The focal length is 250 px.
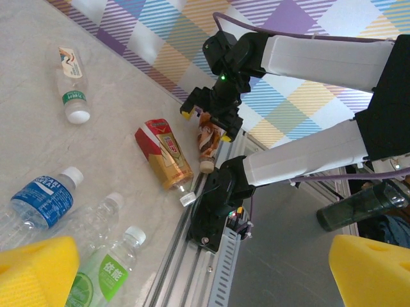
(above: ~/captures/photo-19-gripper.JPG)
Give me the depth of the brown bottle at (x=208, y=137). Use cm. 57.8
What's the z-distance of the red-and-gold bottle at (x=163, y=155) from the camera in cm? 48.0
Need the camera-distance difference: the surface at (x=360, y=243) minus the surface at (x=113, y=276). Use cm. -24.7
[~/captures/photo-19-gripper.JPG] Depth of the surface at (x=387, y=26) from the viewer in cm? 52.3
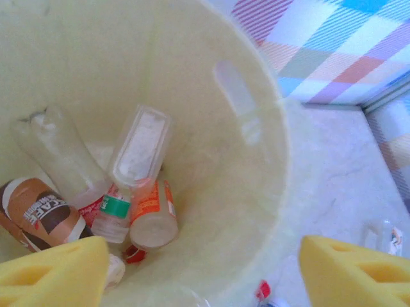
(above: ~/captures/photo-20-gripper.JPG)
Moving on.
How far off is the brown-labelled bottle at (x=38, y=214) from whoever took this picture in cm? 24.8
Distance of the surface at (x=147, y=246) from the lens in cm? 30.2
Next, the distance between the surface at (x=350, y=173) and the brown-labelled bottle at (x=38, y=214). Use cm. 66.4
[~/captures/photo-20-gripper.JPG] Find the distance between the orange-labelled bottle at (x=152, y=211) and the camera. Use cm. 29.6
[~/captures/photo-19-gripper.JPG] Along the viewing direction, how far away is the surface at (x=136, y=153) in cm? 52.2
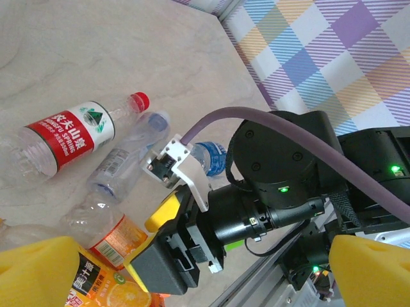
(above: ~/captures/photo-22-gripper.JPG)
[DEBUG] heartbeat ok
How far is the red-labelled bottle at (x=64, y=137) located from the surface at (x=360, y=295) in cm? 29.3
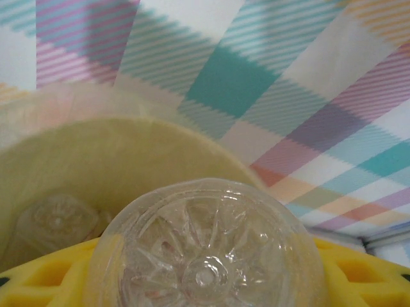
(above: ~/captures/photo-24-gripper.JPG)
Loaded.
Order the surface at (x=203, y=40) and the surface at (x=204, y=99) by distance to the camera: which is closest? surface at (x=203, y=40)
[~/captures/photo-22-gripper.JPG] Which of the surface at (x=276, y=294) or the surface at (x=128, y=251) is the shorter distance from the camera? surface at (x=128, y=251)
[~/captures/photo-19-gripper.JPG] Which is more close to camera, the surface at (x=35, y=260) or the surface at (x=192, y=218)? surface at (x=35, y=260)
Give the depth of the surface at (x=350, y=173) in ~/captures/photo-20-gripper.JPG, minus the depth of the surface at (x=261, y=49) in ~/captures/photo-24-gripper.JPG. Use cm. 35.7
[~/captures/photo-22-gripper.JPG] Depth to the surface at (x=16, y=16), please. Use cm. 38.5
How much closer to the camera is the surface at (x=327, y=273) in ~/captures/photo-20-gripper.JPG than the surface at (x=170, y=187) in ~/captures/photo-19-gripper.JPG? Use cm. 41.1
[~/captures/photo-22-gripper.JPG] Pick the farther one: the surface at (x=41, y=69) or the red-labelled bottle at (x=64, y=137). surface at (x=41, y=69)
